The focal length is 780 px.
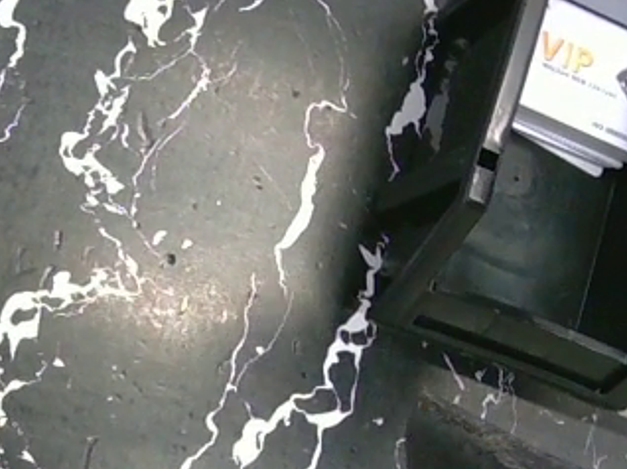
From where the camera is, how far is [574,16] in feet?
1.22

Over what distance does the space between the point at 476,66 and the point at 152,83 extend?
0.13m

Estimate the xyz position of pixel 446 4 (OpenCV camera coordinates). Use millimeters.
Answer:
(58, -103, 374)

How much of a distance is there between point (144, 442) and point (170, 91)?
14.5cm

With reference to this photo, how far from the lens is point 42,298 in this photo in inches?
11.52

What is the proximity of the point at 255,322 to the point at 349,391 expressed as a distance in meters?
0.05

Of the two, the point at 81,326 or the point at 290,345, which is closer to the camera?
the point at 81,326

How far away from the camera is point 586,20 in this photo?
375 millimetres

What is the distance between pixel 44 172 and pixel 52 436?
10.5 centimetres

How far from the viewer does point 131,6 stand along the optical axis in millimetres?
325

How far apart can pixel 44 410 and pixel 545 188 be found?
0.798 feet

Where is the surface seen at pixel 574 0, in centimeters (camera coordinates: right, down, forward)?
(11.1, -10.0, 36.9)

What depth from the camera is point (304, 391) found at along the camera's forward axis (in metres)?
0.32

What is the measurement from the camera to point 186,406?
0.31 metres

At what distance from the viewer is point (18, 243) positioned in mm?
293

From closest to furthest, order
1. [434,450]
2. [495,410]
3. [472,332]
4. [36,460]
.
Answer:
1. [434,450]
2. [36,460]
3. [472,332]
4. [495,410]

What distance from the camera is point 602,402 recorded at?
33.7 centimetres

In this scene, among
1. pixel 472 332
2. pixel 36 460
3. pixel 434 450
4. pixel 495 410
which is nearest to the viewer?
pixel 434 450

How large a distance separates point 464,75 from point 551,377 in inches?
5.14

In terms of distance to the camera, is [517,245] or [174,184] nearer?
[174,184]

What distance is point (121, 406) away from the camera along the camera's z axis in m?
0.30

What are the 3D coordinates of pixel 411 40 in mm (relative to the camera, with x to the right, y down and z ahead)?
(42, -86, 368)

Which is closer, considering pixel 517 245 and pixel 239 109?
pixel 239 109
